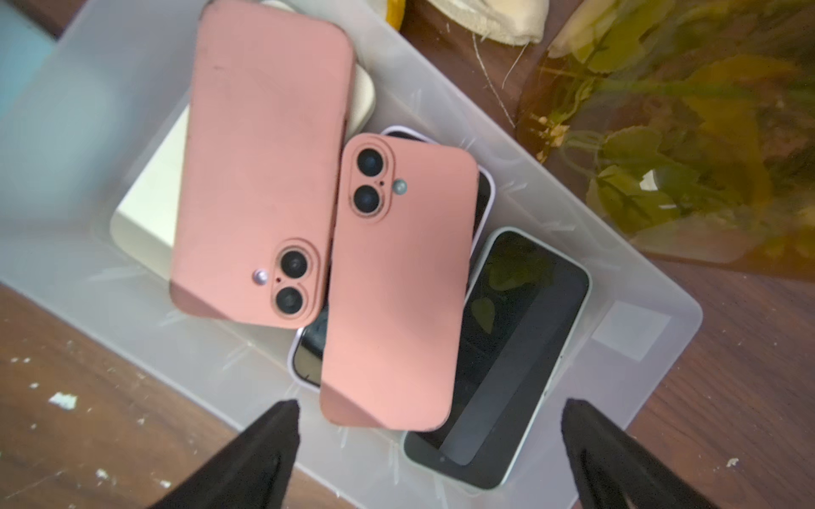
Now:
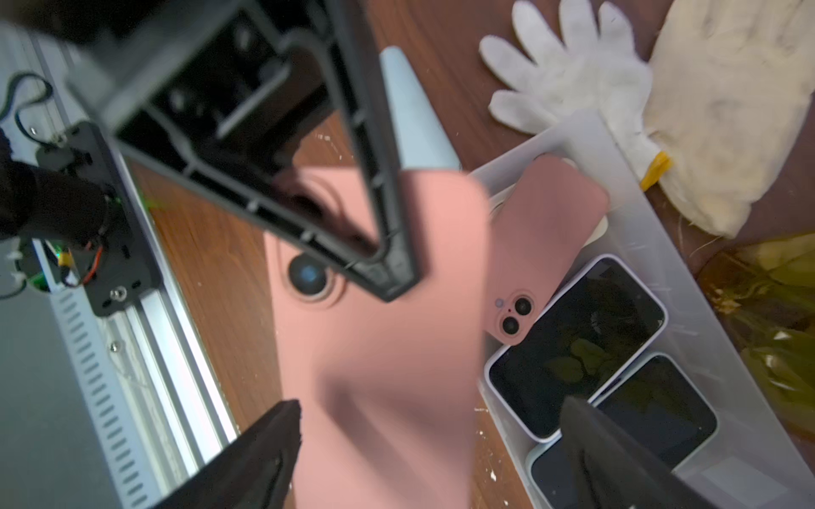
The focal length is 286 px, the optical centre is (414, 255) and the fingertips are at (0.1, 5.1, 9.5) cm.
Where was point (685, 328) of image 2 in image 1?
[515, 183]
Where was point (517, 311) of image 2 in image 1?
[289, 275]
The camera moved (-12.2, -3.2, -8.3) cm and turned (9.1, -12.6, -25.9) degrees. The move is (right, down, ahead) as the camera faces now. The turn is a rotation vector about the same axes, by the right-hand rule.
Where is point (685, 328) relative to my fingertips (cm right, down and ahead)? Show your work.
In image 1: (515, 183)
Lens distortion: small
Corrected for the turn = (515, 183) rotated by (-9.1, 12.6, 25.9) degrees = (603, 294)
Parallax in x = 603 - 685 = -82 px
Pixels from centre = 603 - 414 = 189 px
Depth = (focal length · move right - pixels from centre · move ahead) / parallax = (286 · (-12.2) - 189 · (-8.3)) / (-82) = (-3489.2 - (-1568.7)) / (-82) = -1920.5 / (-82) = 23.4 cm
Right of the camera ≈ 22.2 cm
Down from the camera ≈ 5.6 cm
From the fingertips = (right, down, depth) - fingertips = (22.2, 5.6, 23.4) - (0.1, 5.1, 9.5) = (22.1, 0.5, 13.9) cm
Between the fingers? no
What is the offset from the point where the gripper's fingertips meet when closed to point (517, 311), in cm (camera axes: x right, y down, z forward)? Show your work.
In image 1: (289, 275)
Lens distortion: small
Corrected for the turn = (289, 275) rotated by (-9.1, 12.6, 25.9) degrees = (350, 277)
Parallax in x = 350 - 517 = -167 px
Pixels from centre = 350 - 414 = -64 px
Depth = (focal length · move right - pixels from centre · move ahead) / parallax = (286 · (-12.2) - (-64) · (-8.3)) / (-167) = (-3489.2 - 531.2) / (-167) = -4020.4 / (-167) = 24.1 cm
Right of the camera ≈ 8.7 cm
Down from the camera ≈ 4.4 cm
From the fingertips = (right, down, depth) - fingertips = (8.7, 4.4, 24.1) - (0.1, 5.1, 9.5) = (8.6, -0.7, 14.6) cm
Between the fingers? no
